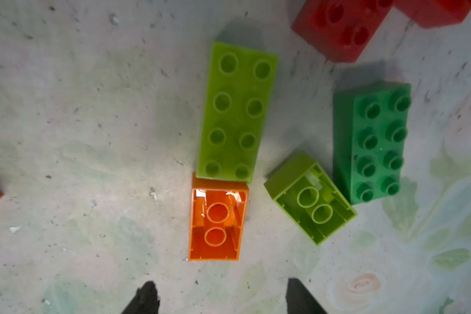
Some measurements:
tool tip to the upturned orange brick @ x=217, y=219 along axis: 4.1 centimeters.
